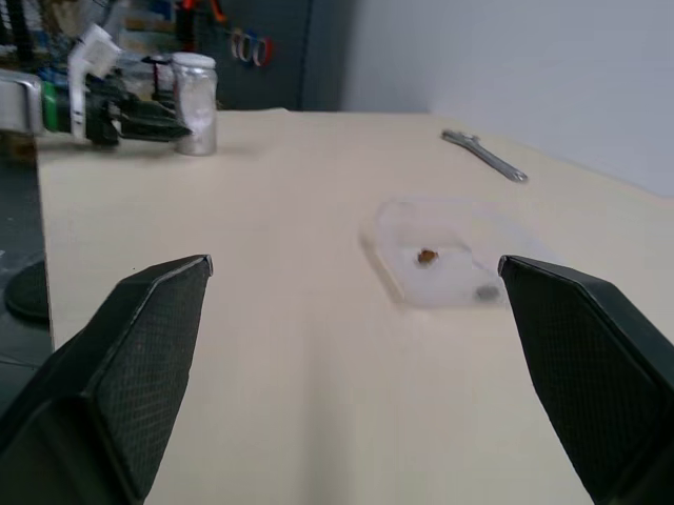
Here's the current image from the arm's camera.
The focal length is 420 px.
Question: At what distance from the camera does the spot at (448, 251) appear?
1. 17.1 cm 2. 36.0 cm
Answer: 2. 36.0 cm

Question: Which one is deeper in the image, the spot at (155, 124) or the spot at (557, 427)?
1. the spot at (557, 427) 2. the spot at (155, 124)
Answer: 2. the spot at (155, 124)

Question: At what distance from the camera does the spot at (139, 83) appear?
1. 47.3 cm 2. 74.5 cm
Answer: 1. 47.3 cm

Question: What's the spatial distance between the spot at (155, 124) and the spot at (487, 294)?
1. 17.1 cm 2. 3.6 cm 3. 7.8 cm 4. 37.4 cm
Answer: 4. 37.4 cm

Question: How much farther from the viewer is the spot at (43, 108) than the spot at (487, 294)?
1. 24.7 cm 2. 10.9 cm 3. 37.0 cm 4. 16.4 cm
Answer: 2. 10.9 cm

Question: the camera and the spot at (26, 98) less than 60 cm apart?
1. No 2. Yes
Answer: 2. Yes

